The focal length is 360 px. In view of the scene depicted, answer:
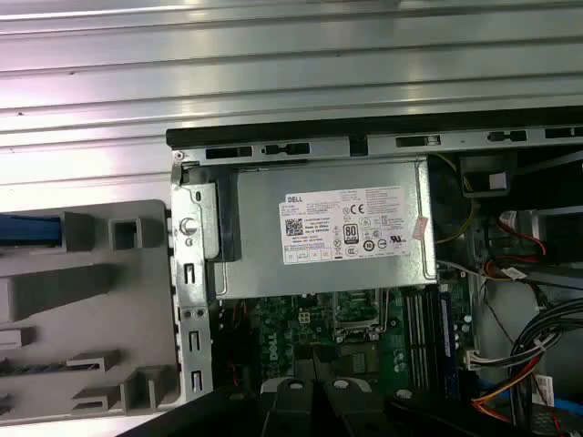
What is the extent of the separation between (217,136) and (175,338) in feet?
0.798

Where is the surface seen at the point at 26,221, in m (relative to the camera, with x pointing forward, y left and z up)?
(0.288, 0.211, 0.001)

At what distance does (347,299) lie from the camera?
0.358m

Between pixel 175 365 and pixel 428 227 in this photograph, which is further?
pixel 175 365

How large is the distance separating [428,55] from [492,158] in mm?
219

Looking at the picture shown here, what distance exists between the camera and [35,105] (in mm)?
378

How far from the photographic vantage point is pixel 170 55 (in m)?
0.383

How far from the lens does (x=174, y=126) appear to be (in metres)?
0.380

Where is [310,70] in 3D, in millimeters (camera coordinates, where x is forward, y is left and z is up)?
(386, -22, 163)

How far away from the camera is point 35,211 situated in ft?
1.204

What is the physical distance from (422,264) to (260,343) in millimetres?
196

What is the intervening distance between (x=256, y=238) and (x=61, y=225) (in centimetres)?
21.8

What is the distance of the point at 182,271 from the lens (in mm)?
204

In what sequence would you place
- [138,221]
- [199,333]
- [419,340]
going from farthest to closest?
[419,340], [138,221], [199,333]

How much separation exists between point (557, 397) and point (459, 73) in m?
0.365

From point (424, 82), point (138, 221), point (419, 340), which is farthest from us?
point (424, 82)

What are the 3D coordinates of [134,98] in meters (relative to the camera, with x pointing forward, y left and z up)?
(0.380, 0.164, 0.131)

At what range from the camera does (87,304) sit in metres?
0.361

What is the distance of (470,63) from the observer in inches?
15.40

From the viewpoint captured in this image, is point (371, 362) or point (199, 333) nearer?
point (199, 333)

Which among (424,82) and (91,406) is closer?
(91,406)

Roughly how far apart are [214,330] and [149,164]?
23.1cm

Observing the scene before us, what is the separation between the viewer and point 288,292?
21.8cm
